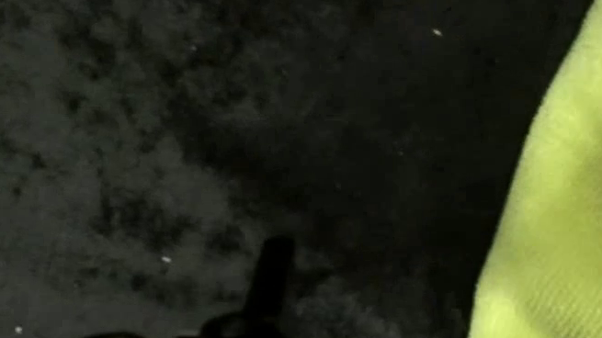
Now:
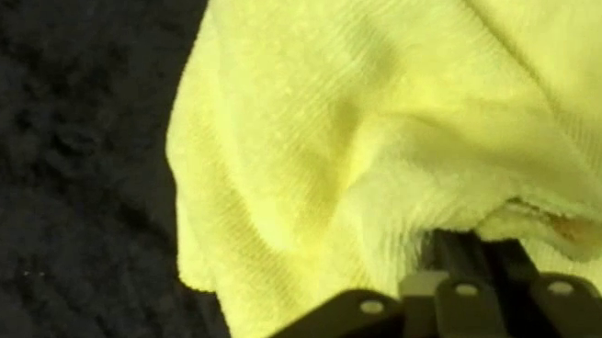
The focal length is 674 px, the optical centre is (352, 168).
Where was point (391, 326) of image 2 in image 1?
on the gripper
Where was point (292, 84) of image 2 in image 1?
out of view
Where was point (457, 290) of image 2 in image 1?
on the gripper
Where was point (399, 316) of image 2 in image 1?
on the gripper
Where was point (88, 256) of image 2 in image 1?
out of view
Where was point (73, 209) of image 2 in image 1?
out of view
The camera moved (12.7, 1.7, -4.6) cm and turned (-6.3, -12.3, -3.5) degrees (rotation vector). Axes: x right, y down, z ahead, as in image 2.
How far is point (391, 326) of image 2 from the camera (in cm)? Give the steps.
Same point in image 1: it moves with the camera, so can't triangulate
Depth ≈ 11.9 cm
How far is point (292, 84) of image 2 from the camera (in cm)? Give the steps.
Same point in image 1: out of view, so can't triangulate
Depth ≈ 18.0 cm
